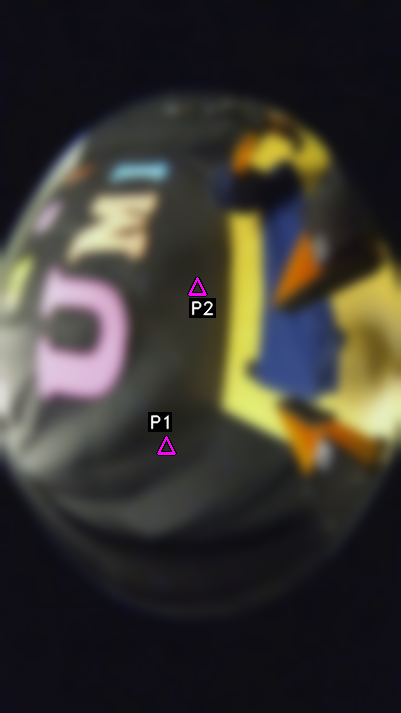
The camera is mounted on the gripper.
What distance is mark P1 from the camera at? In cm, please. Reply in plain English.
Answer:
Seen from the camera, mark P1 lies at a depth of 44.0 cm.
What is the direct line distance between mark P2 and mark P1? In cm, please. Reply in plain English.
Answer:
The distance from mark P2 to mark P1 is 46.9 cm.
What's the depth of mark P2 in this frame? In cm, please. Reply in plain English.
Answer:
Mark P2 sits 50.3 cm from the camera.
